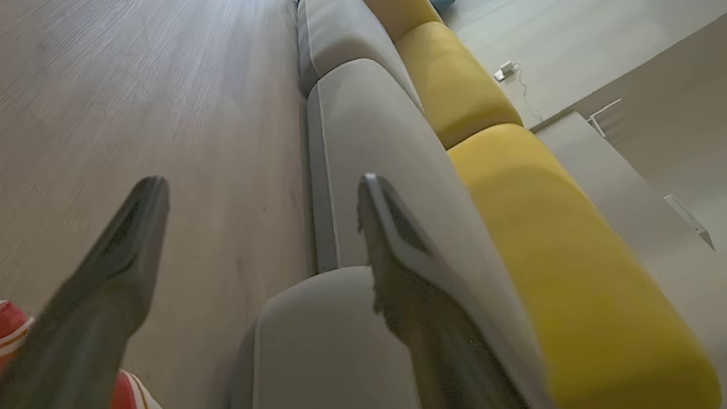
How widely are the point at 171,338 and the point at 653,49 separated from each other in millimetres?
2378

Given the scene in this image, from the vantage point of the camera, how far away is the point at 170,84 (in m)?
1.064

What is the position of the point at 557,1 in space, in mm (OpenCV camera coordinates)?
(1122, -1185, 2879)

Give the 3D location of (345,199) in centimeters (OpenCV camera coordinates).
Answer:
(-4.8, -1.3, 122.5)

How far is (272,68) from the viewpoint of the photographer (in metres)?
1.755

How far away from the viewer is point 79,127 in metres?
0.742

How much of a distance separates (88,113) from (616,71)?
2.256m

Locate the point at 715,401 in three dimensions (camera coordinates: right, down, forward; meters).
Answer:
(0.773, 0.431, 1.255)

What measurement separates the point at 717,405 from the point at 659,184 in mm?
1149

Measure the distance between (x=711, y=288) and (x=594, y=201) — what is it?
476 mm

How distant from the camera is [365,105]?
148.0 centimetres

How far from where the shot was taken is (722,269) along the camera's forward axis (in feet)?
5.177

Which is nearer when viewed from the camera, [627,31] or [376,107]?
[376,107]

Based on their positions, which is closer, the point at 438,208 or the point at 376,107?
the point at 438,208

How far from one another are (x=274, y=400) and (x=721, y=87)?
253.9cm

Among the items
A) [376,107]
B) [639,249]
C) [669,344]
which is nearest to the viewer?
[669,344]

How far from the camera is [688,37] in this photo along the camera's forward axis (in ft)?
7.287

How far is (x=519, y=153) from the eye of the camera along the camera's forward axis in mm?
1853

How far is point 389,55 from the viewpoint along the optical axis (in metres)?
2.036

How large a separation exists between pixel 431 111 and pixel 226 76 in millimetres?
1105

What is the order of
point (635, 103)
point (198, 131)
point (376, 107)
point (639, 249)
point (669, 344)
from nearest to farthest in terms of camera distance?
point (198, 131) < point (669, 344) < point (376, 107) < point (639, 249) < point (635, 103)

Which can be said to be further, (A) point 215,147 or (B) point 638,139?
(B) point 638,139

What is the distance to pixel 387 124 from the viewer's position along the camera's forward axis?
1.385m
